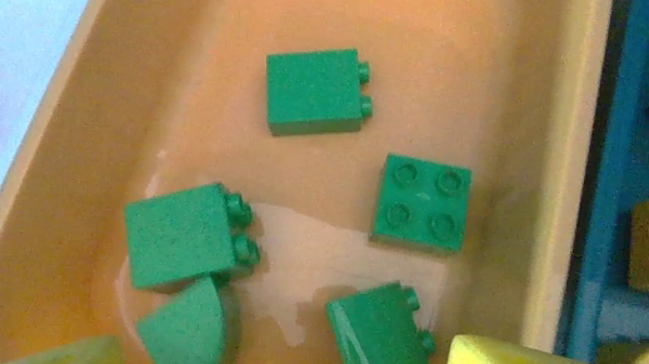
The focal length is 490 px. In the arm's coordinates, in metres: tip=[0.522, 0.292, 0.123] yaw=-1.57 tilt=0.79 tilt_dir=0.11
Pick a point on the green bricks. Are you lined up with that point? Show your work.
Green bricks: at (314, 91)
Spot straight below the gripper: (311, 352)
Offset right in the image ≈ 0.005 m
Offset up in the image ≈ 0.102 m
Image right, in the arm's axes = (cos(yaw), sin(yaw)) = (cos(-1.57), sin(-1.57)) = (0.001, -1.000)
Image up, in the arm's axes = (-sin(yaw), cos(yaw)) = (1.000, 0.001)
Move = offset right · image right + offset up · image up = 0.005 · (0.001, -1.000) + 0.102 · (1.000, 0.001) = (0.102, -0.005) m
New position = tip + move = (0.522, 0.292) + (0.102, -0.005) = (0.624, 0.287) m
Distance to move = √(0.102² + (-0.005)²) = 0.102 m
Lined up (within 0.02 m)? 0.102 ≥ 0.02, so no
